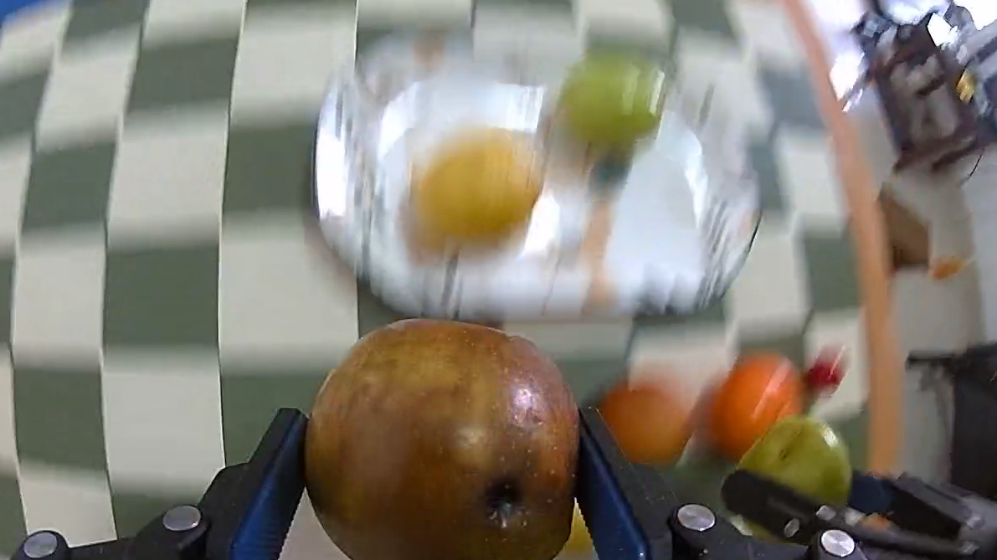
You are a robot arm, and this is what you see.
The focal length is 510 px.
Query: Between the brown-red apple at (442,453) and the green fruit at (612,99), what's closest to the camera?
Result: brown-red apple
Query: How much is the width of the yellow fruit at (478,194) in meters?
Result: 0.07
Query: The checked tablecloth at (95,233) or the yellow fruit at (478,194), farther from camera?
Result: checked tablecloth
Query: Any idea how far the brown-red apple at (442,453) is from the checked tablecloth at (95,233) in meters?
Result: 0.31
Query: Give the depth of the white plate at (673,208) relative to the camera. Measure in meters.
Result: 0.32
